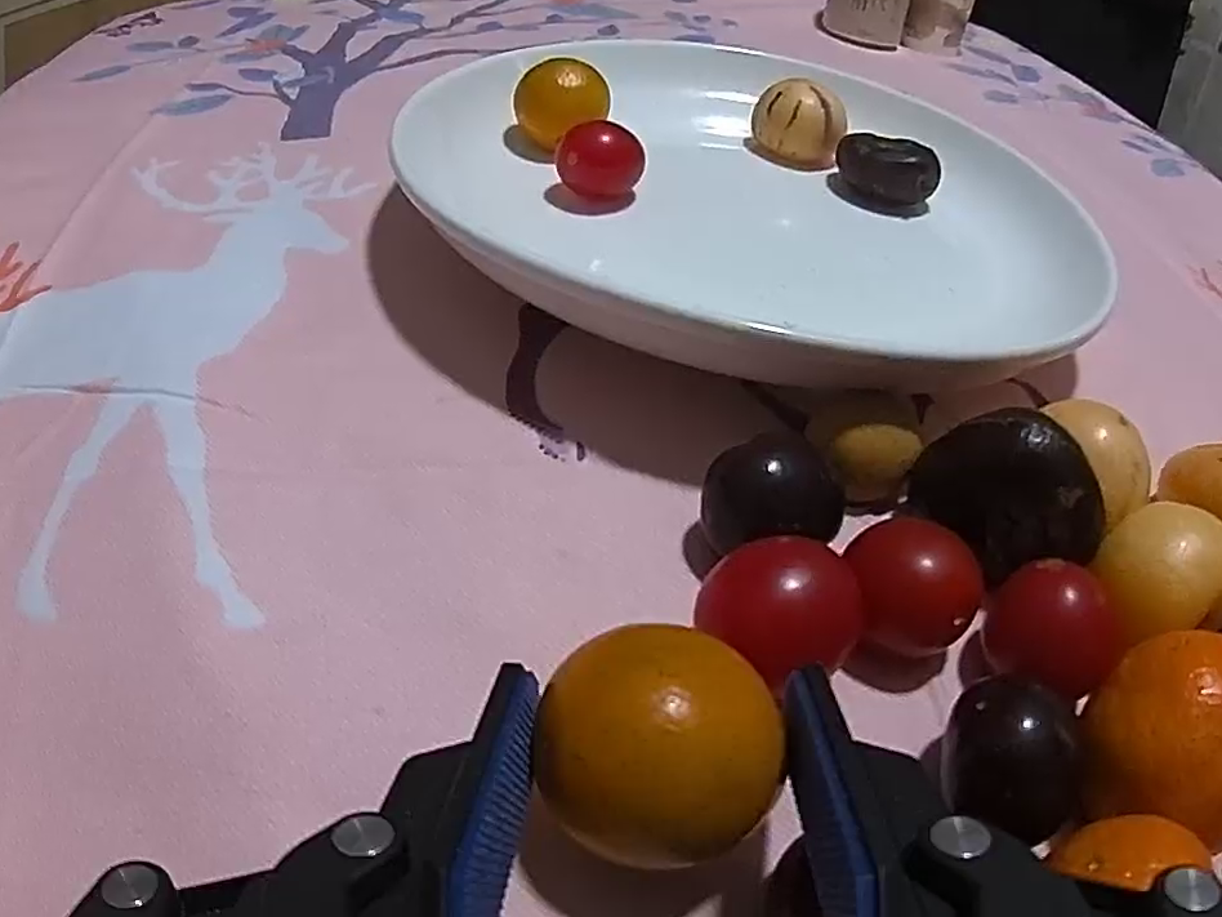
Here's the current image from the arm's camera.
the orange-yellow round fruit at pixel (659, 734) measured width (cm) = 3.5
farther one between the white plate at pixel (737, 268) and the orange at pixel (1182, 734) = white plate
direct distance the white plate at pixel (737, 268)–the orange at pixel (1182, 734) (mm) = 186
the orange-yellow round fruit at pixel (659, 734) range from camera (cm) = 10.2
